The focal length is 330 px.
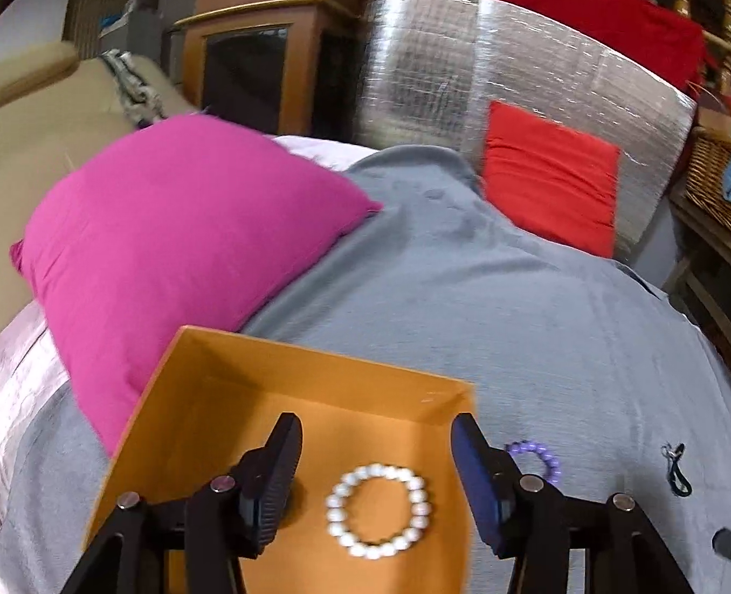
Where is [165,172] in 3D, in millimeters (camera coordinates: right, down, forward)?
(-206, -136, 282)

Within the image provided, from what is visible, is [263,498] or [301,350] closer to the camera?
[263,498]

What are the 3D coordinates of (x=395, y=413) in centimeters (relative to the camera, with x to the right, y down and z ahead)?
(2.2, 8.4, 22.7)

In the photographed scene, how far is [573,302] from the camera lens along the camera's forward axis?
42.3cm

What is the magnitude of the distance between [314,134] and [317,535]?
0.909 m

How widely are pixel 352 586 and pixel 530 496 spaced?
15.1cm

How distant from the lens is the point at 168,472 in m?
0.177

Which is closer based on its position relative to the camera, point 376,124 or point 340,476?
point 340,476

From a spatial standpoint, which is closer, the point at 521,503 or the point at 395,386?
the point at 521,503

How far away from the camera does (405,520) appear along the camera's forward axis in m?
0.174

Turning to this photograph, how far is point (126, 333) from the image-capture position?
19.0cm

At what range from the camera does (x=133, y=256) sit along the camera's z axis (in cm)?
21.7

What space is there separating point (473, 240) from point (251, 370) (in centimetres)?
40.5

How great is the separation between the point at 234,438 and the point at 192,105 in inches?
37.62

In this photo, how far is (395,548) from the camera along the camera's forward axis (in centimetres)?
15.6

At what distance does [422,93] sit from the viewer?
0.813 meters

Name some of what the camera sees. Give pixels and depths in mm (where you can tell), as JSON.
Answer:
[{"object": "grey cloth", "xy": [482, 316], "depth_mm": 361}, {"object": "red cushion", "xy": [552, 176], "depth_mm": 703}, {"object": "open orange box", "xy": [245, 375], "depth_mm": 228}, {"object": "purple bead bracelet", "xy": [539, 454]}, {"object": "pink pillow", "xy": [180, 246], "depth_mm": 240}, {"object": "silver foil panel", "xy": [428, 74], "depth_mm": 772}]

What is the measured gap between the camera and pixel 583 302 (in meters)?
0.428
